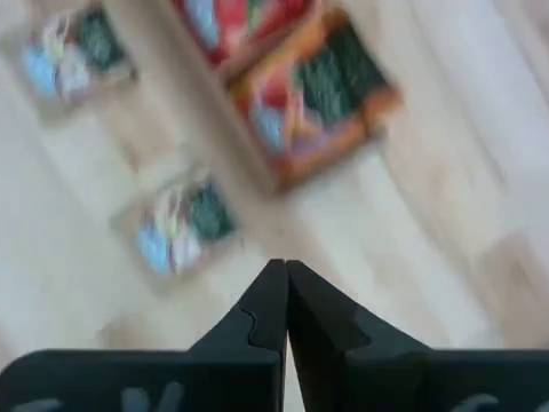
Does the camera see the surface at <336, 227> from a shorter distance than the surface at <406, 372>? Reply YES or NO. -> NO
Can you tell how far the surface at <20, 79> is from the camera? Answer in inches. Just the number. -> 9.5
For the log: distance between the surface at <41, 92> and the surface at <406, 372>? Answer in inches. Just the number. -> 11.0
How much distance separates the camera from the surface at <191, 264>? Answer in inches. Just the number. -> 10.1
